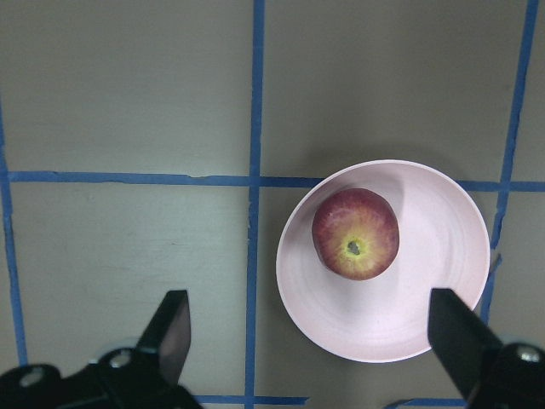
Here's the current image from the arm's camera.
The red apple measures 6.9 cm across.
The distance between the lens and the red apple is 31.8 cm.
